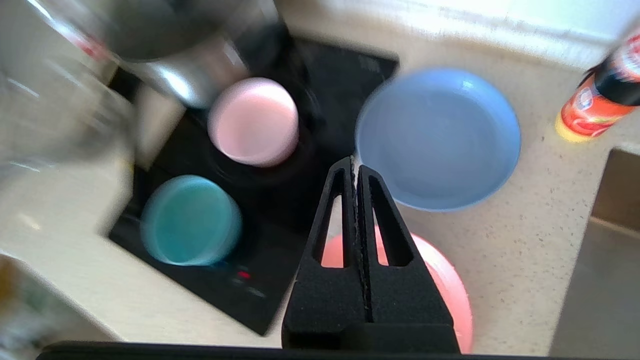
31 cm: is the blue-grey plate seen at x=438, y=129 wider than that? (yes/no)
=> no
